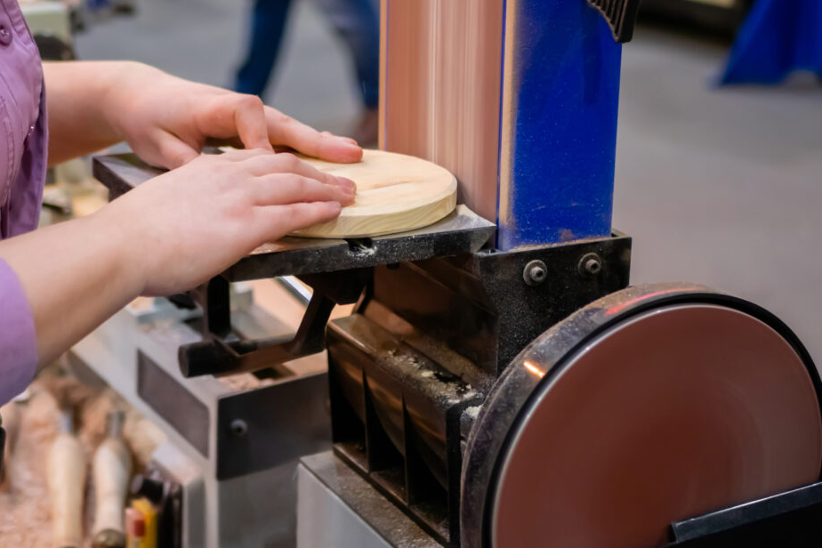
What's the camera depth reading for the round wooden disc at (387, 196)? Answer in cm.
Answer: Around 96.9 centimetres.
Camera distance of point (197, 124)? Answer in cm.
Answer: Around 105.8 centimetres.
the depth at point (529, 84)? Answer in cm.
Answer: Around 96.8 centimetres.
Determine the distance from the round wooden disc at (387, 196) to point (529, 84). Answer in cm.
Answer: Around 10.9 centimetres.
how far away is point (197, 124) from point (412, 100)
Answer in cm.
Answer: Around 14.4 centimetres.
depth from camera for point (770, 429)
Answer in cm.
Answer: Around 93.0 centimetres.
